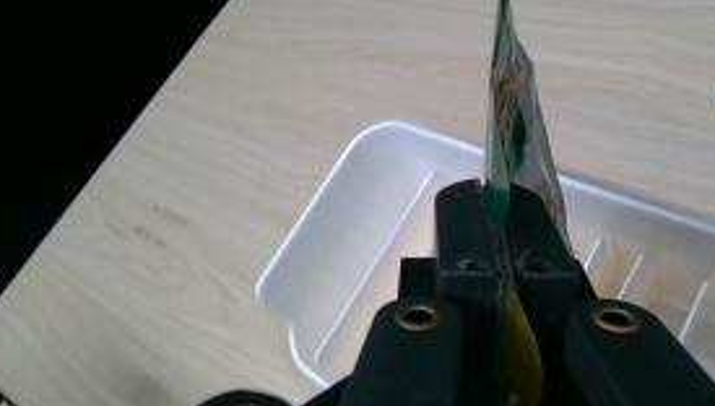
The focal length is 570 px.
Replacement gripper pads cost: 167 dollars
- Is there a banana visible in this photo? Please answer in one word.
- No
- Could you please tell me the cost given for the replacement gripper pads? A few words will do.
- 167 dollars
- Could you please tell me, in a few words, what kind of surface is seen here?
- A light wood-grain tabletop
- Report the point-to-point distance between the tray @ (323, 248) and the spot at (388, 188).
- 0.05 m
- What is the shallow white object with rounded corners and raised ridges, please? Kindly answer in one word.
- Tray
